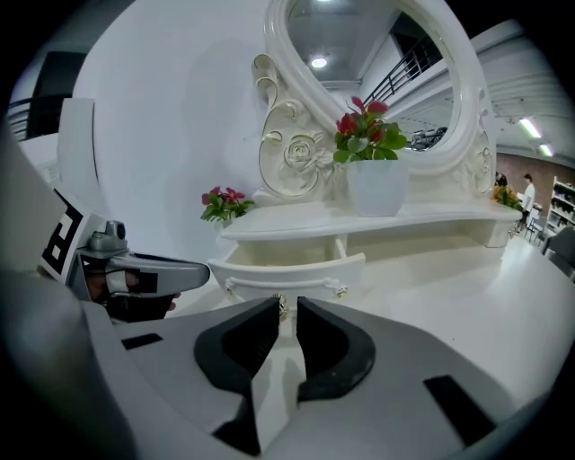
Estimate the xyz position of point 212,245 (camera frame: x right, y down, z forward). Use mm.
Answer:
(-227, 48, 373)

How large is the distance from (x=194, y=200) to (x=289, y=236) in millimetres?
331

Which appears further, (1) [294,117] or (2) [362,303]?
(1) [294,117]

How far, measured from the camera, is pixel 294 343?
11.6 cm

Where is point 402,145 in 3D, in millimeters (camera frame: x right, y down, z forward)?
(150, -112, 131)

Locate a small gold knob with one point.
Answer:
(283,306)

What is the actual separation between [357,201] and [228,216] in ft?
0.719

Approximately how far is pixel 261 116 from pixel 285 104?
74 millimetres

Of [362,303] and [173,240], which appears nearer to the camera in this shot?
[362,303]

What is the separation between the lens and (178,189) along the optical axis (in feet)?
1.056

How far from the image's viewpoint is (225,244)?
0.253 metres

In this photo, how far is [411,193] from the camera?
0.204 metres

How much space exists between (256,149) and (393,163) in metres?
0.257

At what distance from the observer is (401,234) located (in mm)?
233

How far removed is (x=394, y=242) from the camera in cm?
23.0

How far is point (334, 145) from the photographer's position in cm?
21.5

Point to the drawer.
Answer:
(287, 269)

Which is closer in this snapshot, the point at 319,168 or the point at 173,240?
the point at 319,168

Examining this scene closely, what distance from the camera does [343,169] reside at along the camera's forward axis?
8.91 inches
